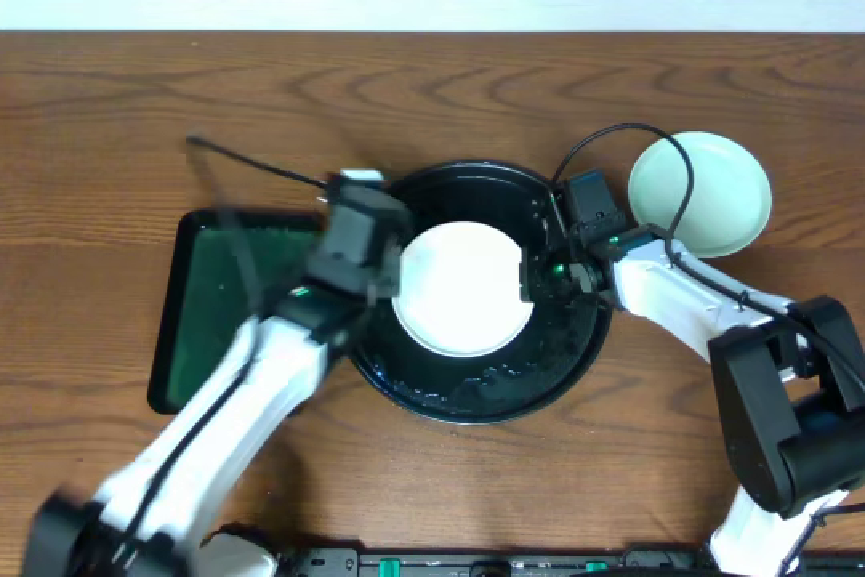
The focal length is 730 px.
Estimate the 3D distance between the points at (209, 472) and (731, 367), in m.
0.339
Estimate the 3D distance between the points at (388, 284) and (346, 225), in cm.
15.9
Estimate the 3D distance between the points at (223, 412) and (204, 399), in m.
0.018
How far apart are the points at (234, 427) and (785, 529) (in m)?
0.412
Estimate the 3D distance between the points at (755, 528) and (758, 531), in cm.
0.4
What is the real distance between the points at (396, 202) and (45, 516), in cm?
35.6
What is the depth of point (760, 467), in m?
0.490
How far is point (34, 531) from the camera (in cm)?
41.2
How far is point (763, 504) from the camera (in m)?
0.506
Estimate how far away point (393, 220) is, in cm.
62.6
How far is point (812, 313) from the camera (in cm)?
49.1
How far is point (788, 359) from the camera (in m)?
0.519
